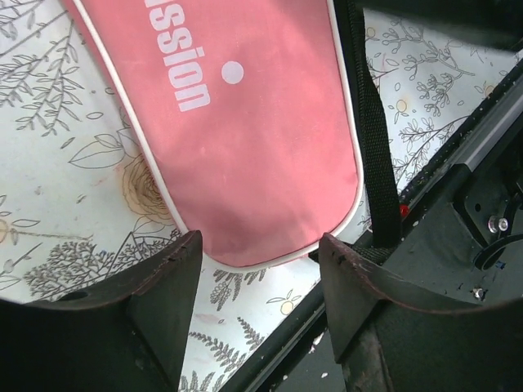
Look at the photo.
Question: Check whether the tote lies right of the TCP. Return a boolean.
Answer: false

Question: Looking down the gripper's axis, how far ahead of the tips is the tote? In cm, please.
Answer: 5.0 centimetres

